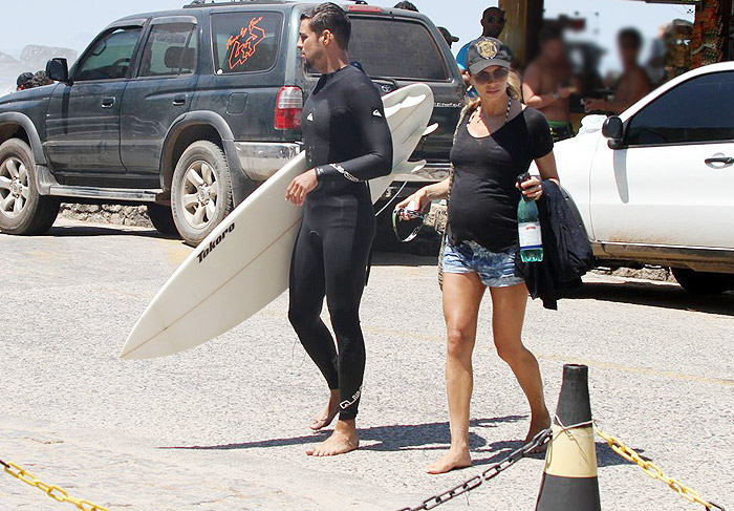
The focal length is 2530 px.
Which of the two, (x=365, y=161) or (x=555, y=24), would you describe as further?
(x=555, y=24)

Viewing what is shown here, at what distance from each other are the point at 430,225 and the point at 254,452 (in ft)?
52.7

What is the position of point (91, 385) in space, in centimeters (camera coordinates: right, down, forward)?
(-155, 73, 1418)

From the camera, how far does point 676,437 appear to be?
12.5 m

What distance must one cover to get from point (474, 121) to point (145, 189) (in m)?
15.2

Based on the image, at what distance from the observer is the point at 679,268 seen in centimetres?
2181

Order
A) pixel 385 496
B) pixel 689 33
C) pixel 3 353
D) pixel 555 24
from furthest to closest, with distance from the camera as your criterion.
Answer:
1. pixel 689 33
2. pixel 555 24
3. pixel 3 353
4. pixel 385 496

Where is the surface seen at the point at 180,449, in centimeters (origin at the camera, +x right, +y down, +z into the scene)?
(-85, 89, 1158)

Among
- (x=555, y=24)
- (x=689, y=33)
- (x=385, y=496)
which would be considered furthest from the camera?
(x=689, y=33)

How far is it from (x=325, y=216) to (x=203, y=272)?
969 mm

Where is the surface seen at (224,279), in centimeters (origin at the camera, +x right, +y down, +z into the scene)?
(-70, 12, 1245)

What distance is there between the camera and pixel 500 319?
11.4 m

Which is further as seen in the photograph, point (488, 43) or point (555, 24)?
point (555, 24)

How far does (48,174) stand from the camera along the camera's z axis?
27.8 metres

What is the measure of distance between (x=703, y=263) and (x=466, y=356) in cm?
957

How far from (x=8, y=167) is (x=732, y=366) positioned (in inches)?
537

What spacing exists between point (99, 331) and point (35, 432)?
5.41 meters

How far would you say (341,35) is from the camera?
11.8 metres

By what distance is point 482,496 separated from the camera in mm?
10305

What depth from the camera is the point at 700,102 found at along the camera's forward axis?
20.3m

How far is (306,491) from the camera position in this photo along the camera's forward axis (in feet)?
33.4

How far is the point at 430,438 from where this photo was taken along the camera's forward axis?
12242 millimetres

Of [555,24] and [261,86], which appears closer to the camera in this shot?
[555,24]
